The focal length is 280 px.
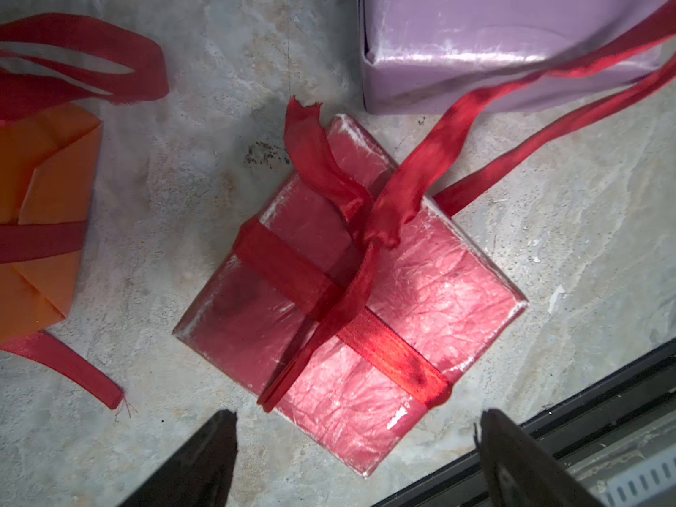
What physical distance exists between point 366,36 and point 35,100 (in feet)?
0.492

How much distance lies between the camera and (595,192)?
20.2cm

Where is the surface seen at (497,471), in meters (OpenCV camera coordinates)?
(0.047, 0.059, 0.078)

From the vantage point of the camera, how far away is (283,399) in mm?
153

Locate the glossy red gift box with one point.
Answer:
[422,281]

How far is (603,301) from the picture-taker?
0.215 meters

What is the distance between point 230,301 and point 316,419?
0.076m

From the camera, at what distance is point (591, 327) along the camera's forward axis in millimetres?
219

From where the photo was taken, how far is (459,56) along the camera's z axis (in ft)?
0.405

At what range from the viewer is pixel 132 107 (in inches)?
8.10

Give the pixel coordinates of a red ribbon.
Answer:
(440, 145)

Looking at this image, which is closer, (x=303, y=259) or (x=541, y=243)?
(x=303, y=259)

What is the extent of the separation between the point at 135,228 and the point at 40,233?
5.2 centimetres

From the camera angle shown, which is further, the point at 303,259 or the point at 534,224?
the point at 534,224

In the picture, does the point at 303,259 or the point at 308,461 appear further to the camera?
the point at 308,461

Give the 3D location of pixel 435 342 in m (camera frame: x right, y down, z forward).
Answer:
(0.052, 0.044, 0.145)

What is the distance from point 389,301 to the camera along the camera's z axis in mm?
144

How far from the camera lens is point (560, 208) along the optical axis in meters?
0.205

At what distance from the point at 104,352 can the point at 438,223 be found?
26.6 centimetres
